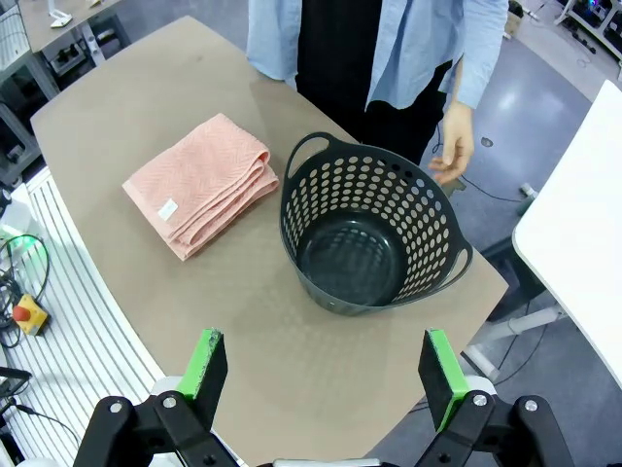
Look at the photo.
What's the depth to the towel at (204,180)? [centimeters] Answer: I'd estimate 63.5 centimeters.
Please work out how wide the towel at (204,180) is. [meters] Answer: Roughly 0.256 meters.
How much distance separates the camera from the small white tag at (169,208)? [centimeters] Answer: That's 61.3 centimeters.
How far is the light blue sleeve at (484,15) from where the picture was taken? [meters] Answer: Roughly 0.495 meters.
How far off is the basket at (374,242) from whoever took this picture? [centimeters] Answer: The depth is 66.2 centimeters.
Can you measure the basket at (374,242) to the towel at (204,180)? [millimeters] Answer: Looks like 343 millimeters.
